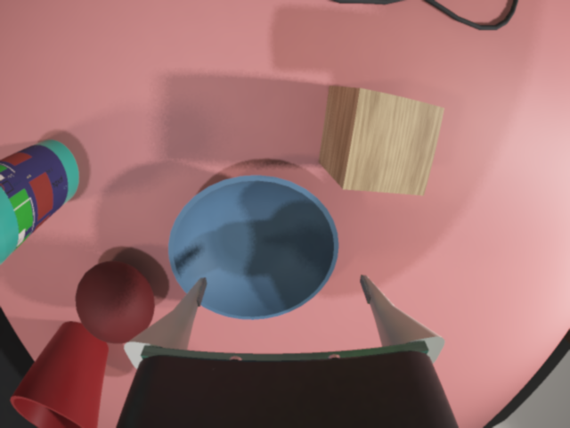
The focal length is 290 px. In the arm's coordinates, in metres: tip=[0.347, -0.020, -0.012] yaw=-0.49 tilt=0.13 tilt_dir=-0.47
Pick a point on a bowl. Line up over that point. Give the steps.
Bowl: pixel (254, 246)
Where the gripper would land: (274, 239)
Offset right in the image ≈ -0.013 m
Offset up in the image ≈ -0.005 m
Image right, in the arm's axes = (cos(yaw), sin(yaw)) = (cos(-0.49), sin(-0.49)) = (0.882, -0.471)
Image up, in the arm's axes = (-sin(yaw), cos(yaw)) = (0.471, 0.882)
Move = offset right × image right + offset up × image up = -0.013 × (0.882, -0.471) + (-0.005) × (0.471, 0.882) = (-0.014, 0.002) m
Target = tip + move = (0.347, -0.020) + (-0.014, 0.002) = (0.333, -0.018) m
Length of the move = √((-0.014)² + 0.002²) = 0.014 m
Lined up before the move (within 0.02 m)? 0.014 < 0.02, so yes
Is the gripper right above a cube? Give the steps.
Cube: pixel (378, 141)
Where the gripper would land: (274, 239)
Offset right in the image ≈ 0.046 m
Offset up in the image ≈ 0.072 m
Image right, in the arm's axes = (cos(yaw), sin(yaw)) = (cos(-0.49), sin(-0.49)) = (0.882, -0.471)
Image up, in the arm's axes = (-sin(yaw), cos(yaw)) = (0.471, 0.882)
Move = offset right × image right + offset up × image up = 0.046 × (0.882, -0.471) + 0.072 × (0.471, 0.882) = (0.074, 0.042) m
Target = tip + move = (0.347, -0.020) + (0.074, 0.042) = (0.421, 0.022) m
Length of the move = √(0.074² + 0.042²) = 0.085 m
Lined up (within 0.02 m)? 0.085 ≥ 0.02, so no
